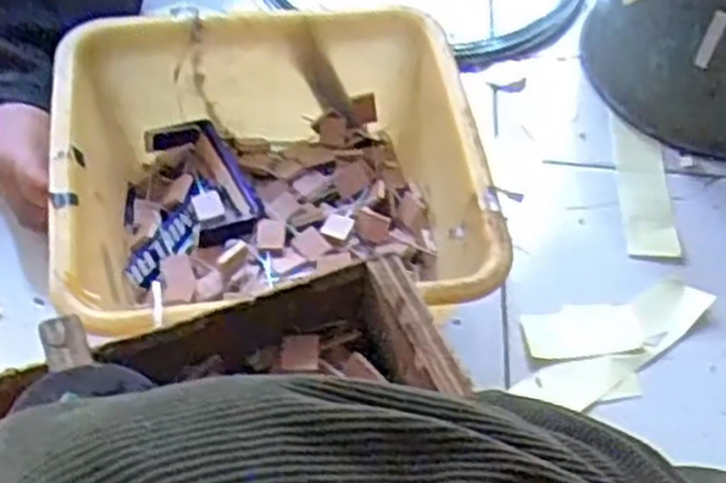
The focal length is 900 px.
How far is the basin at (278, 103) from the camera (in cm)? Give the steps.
Opposite edges: (47, 203), (500, 203)
Physical span ≈ 31.4 cm
Span in pixels = 500 - 47 = 453 px
Distance from the camera = focal length × physical span / span in pixels = 900 × 31.4 / 453 = 62.4 cm
